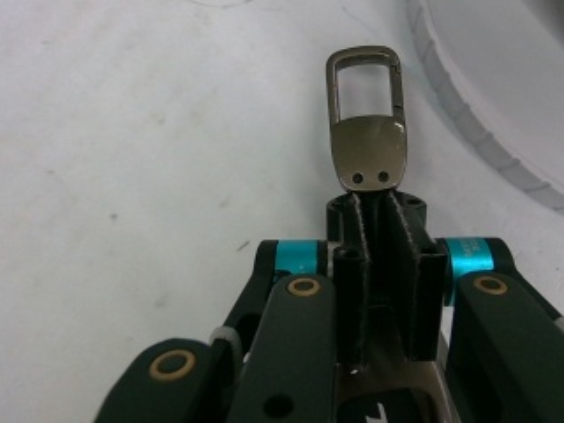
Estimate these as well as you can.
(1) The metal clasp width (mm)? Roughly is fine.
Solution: 18 millimetres
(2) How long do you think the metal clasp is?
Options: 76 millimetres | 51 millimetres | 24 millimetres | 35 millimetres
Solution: 35 millimetres
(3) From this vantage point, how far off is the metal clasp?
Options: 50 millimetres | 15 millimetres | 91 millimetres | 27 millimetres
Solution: 91 millimetres
